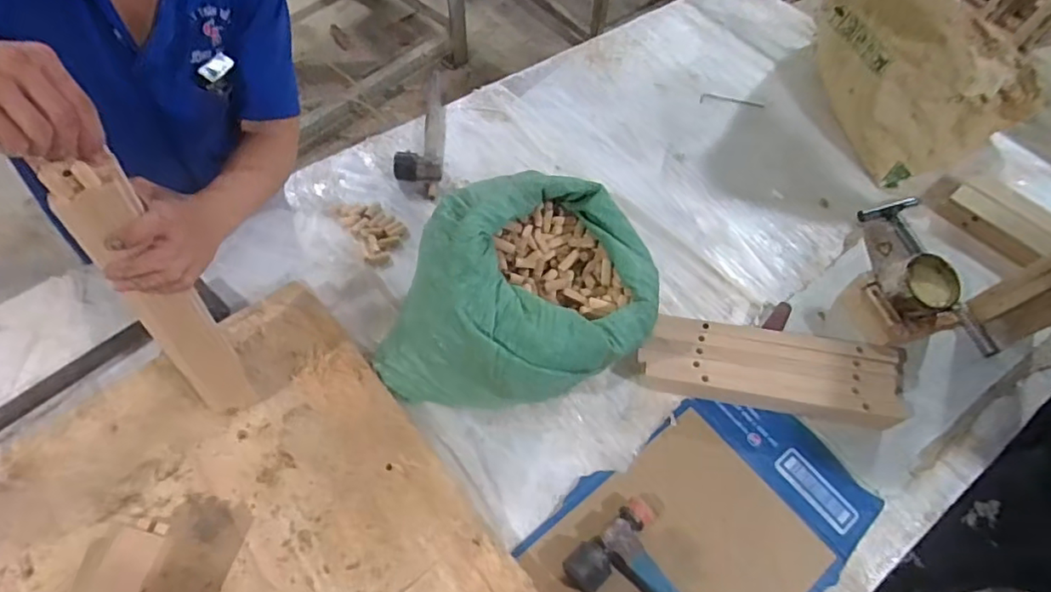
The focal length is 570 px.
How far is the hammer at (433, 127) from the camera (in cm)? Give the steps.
Opposite edges: (432, 71), (422, 181)
Real size across the line of sight ≈ 20.2 cm
Apparent size = √((432 − 422)² + (181 − 71)²) = 110 px
Depth = focal length × real size / apparent size = 570 × 20.2 / 110 = 104.7 cm
